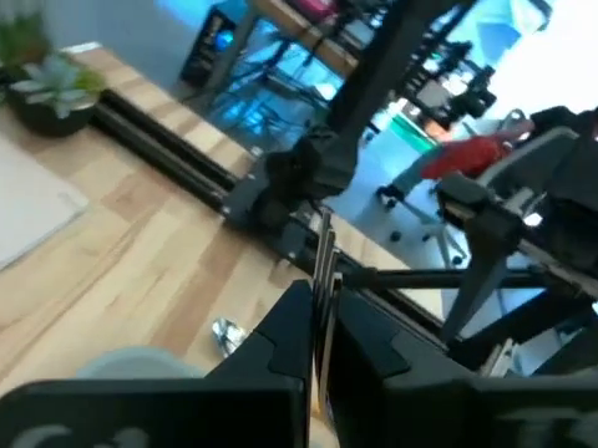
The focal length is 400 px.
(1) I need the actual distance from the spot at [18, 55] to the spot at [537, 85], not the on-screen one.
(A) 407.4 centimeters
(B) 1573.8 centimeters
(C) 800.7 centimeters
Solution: A
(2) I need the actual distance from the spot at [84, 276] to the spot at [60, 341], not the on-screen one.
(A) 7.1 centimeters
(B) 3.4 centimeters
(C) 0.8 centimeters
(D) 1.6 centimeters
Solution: A
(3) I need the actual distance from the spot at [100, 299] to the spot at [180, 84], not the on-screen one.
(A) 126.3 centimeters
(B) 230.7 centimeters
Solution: B
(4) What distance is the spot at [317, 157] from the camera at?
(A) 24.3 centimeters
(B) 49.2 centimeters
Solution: B
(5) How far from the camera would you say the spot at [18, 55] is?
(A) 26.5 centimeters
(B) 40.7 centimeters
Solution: B
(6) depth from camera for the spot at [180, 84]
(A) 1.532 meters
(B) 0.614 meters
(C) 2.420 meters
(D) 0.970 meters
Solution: C
